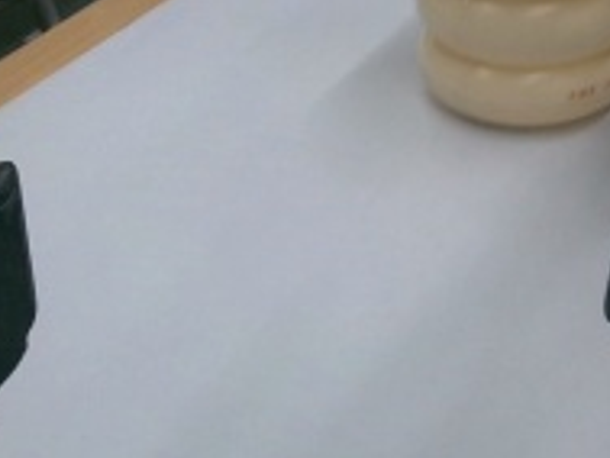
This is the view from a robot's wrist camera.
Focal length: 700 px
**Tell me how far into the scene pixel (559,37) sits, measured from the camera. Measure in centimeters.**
29

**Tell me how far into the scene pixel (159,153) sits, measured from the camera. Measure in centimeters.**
37

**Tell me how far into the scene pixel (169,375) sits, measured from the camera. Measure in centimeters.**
26

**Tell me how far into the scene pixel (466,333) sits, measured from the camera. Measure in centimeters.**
26

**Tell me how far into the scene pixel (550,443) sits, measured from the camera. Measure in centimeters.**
22

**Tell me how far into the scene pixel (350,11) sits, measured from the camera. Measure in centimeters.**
45

